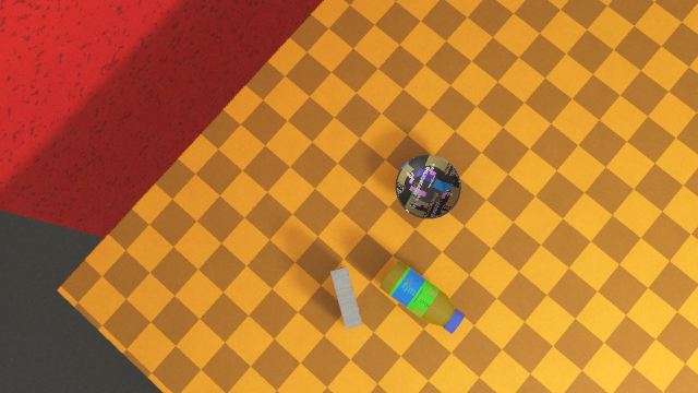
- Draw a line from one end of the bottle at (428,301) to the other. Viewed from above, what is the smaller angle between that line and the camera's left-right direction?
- 36°
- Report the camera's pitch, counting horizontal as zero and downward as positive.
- 80°
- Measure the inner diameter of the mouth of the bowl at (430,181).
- 8.1 cm
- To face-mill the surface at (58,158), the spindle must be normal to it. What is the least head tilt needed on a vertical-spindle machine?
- 90°
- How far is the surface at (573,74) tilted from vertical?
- 90°
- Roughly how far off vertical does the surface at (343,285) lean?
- 89°
